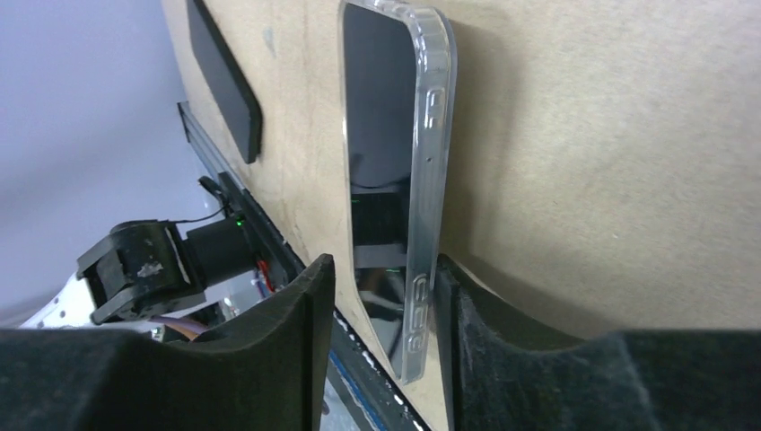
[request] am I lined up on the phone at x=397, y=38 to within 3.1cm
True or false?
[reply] False.
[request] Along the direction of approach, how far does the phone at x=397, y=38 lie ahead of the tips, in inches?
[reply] About 1.0in.
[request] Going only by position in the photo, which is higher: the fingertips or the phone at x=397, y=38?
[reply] The phone at x=397, y=38.
